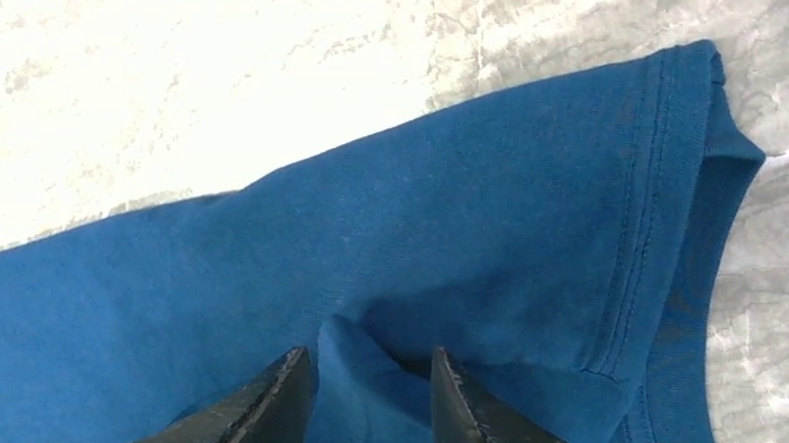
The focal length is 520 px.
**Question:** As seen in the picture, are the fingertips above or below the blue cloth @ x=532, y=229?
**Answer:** below

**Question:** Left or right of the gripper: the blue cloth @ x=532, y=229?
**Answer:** right

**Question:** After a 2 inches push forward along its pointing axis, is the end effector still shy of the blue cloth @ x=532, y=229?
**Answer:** no

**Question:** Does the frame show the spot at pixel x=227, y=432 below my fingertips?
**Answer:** yes

